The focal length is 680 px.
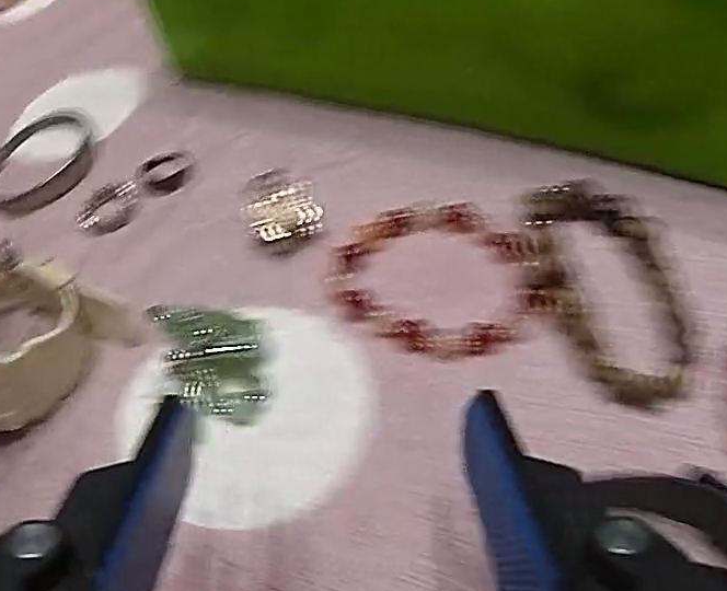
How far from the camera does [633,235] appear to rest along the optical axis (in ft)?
0.618

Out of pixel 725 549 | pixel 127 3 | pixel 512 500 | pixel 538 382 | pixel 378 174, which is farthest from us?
pixel 127 3

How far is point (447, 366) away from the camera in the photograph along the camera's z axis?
0.587 ft

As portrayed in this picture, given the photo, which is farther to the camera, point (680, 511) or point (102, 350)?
point (102, 350)

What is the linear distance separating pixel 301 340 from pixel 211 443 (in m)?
0.039

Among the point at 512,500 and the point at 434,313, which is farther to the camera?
the point at 434,313

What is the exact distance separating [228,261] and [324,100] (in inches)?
3.34

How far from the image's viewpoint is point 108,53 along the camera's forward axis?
32.4 cm

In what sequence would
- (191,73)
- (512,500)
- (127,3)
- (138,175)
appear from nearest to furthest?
(512,500) → (138,175) → (191,73) → (127,3)

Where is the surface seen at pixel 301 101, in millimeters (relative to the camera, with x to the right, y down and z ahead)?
(-25, -78, 263)

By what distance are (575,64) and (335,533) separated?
0.489 feet

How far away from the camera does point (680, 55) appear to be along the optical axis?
0.168 meters

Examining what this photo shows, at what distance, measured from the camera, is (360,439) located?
170 millimetres

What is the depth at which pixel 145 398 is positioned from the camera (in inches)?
7.39

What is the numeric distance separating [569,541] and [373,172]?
0.166 metres

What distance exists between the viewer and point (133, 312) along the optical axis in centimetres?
20.9

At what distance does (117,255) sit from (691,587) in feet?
0.679

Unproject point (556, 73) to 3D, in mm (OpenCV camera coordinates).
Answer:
(61, -68, 195)

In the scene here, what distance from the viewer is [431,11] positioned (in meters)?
0.199

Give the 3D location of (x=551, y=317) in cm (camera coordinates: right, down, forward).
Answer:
(5.2, 0.7, 18.2)

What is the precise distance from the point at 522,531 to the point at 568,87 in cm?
15.3

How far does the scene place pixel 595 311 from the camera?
179mm

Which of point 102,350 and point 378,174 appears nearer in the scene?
point 102,350
